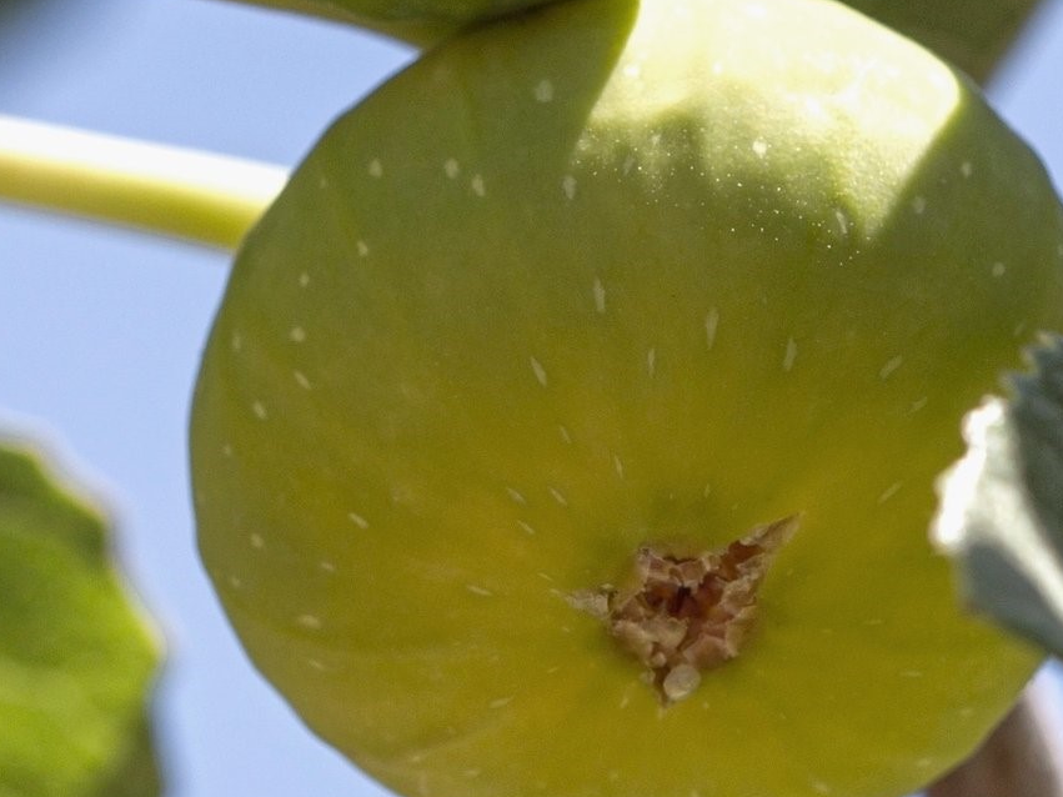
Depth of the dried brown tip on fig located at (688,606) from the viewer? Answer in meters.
0.189 meters
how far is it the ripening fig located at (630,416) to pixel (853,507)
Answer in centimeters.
1.3 centimeters
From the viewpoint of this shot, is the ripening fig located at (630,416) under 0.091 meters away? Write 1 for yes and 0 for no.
0
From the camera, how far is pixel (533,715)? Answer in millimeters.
192 millimeters
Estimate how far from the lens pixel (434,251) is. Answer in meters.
0.184 meters
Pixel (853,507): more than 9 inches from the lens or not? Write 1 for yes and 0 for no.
0
